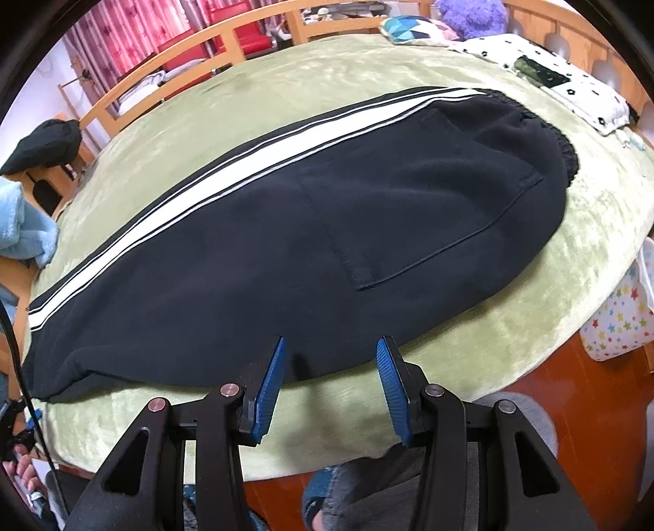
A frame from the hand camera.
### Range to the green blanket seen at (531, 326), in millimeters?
142 mm.

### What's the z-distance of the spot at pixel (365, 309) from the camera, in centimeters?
15.0 cm.

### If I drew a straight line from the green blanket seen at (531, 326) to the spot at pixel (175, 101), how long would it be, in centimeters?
114.7 cm.

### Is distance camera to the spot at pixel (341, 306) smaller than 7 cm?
No.

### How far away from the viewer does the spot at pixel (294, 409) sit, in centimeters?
15.3 cm.

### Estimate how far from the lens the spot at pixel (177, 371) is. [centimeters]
15.8 cm.

